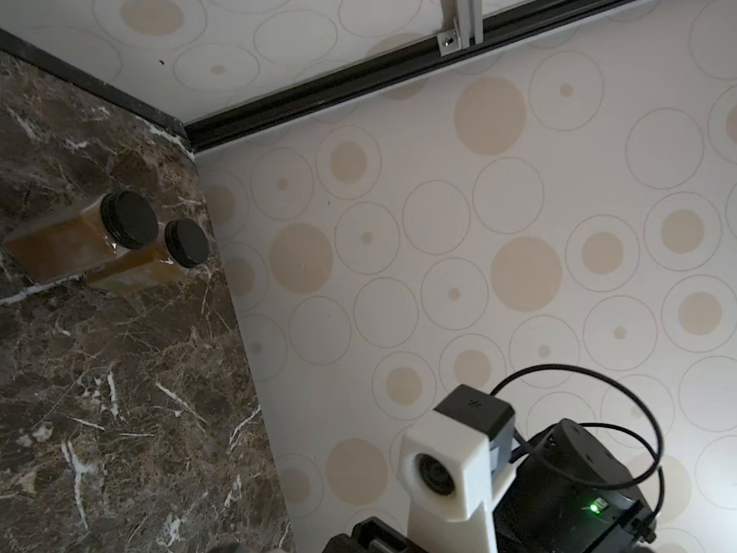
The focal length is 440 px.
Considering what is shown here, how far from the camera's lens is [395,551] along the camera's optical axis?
20.4 cm

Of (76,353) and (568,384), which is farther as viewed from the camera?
(568,384)

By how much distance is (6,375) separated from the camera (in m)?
0.366

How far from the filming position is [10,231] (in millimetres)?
406

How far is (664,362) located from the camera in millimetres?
573

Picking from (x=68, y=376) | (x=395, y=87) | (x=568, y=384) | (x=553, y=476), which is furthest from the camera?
(x=395, y=87)

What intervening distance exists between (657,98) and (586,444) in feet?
1.805

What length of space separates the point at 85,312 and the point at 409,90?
1.629 ft

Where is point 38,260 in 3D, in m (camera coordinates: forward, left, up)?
(0.394, 0.260, 0.008)

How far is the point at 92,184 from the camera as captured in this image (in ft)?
1.647

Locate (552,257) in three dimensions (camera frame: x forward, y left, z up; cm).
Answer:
(61.8, -27.5, 2.5)

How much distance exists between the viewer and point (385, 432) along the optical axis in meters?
0.684

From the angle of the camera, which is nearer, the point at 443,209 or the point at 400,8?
the point at 400,8

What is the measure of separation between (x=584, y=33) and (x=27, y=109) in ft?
2.161

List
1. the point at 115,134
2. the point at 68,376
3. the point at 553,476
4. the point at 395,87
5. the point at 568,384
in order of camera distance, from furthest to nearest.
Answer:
1. the point at 395,87
2. the point at 568,384
3. the point at 115,134
4. the point at 68,376
5. the point at 553,476

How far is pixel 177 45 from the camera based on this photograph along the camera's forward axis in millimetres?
571

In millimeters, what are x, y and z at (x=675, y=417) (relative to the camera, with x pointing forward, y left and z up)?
(567, -451, -193)

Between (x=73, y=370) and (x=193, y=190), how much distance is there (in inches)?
12.24

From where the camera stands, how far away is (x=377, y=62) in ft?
2.196

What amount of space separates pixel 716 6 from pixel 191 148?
0.756m

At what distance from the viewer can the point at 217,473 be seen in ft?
1.764

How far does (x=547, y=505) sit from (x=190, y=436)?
42.4 cm

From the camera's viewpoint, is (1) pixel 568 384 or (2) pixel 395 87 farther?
(2) pixel 395 87
